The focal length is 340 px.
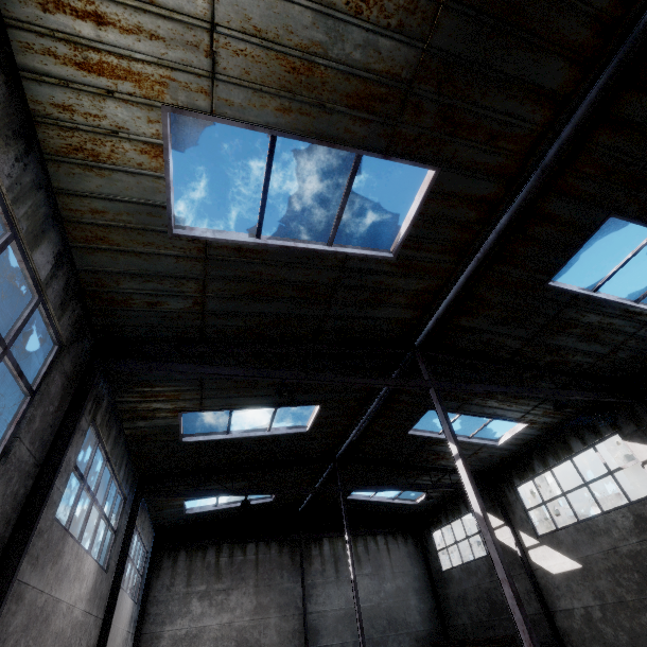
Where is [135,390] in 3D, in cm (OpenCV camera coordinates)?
(-491, 176, 884)

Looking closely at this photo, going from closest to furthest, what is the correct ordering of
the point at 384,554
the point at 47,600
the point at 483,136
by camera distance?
the point at 483,136, the point at 47,600, the point at 384,554

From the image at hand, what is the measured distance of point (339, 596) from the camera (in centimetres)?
1855

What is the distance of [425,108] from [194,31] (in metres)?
3.33

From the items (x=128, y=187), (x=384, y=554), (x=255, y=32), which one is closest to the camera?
(x=255, y=32)

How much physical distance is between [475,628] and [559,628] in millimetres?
5423

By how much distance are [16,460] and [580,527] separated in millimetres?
16952

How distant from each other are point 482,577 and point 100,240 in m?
21.3

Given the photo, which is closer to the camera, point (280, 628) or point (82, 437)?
point (82, 437)

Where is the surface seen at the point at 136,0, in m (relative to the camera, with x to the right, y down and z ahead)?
(-2.07, -3.57, 3.80)

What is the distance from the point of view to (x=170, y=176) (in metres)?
5.18

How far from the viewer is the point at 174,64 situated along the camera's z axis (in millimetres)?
4258

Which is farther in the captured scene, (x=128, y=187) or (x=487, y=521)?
(x=487, y=521)

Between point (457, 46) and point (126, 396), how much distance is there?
32.9ft

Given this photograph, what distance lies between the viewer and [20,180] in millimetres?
4245

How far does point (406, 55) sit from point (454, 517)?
21469 millimetres

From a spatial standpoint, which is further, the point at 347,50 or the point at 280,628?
the point at 280,628

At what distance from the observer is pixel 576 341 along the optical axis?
393 inches

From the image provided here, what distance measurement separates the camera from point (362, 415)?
504 inches

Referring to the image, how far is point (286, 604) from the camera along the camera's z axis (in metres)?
17.7

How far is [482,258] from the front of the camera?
25.1ft

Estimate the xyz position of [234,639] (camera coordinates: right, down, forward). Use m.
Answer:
(-4.29, 15.30, 16.29)

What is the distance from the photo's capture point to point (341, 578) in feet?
62.8
